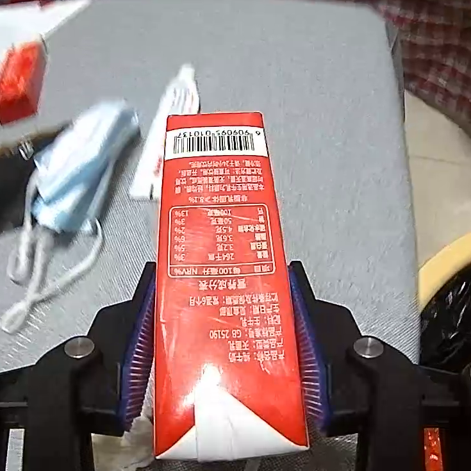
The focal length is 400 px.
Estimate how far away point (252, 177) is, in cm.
12.8
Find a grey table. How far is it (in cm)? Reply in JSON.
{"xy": [288, 67], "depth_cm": 29.8}
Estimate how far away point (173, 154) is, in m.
0.134
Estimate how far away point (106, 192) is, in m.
0.224
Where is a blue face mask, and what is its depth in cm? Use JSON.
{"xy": [82, 170], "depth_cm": 19.6}
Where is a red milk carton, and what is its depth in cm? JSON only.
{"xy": [217, 208], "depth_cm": 12.0}
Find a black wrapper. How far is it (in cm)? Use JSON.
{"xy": [6, 182], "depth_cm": 23.3}
